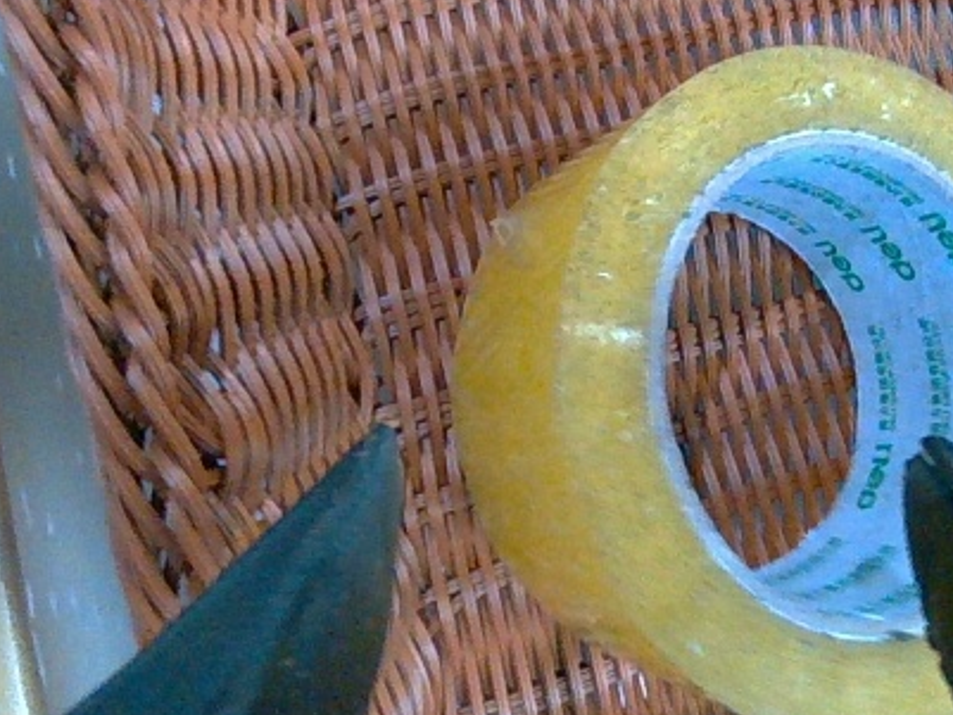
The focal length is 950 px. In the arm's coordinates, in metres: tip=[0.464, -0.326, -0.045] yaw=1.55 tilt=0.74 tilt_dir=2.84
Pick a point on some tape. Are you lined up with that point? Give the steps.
Tape: pixel (585, 395)
Spot straight below the gripper: (549, 456)
Offset right in the picture ≈ 0.005 m
Offset up in the picture ≈ 0.009 m
Picture right, in the arm's axes = (cos(yaw), sin(yaw)) = (cos(1.55), sin(1.55)) = (0.021, 1.000)
Picture up, in the arm's axes = (-sin(yaw), cos(yaw)) = (-1.000, 0.021)
Move = offset right × picture right + offset up × picture up = 0.005 × (0.021, 1.000) + 0.009 × (-1.000, 0.021) = (-0.009, 0.005) m
Goal = tip + move = (0.464, -0.326) + (-0.009, 0.005) = (0.455, -0.321) m
Distance to move = √((-0.009)² + 0.005²) = 0.010 m
Lined up (within 0.02 m)? 0.010 < 0.02, so yes
